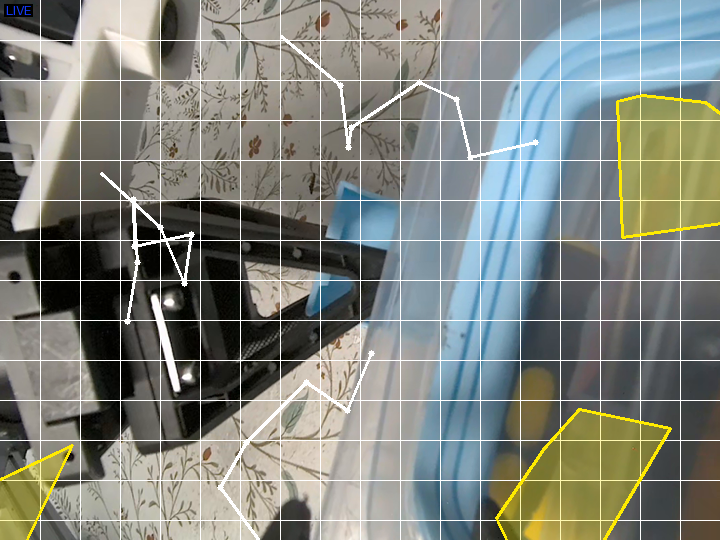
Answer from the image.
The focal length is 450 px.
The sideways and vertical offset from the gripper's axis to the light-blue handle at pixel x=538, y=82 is 34 millimetres to the right and 77 millimetres up.
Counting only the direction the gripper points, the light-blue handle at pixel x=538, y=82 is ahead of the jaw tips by 44 millimetres.
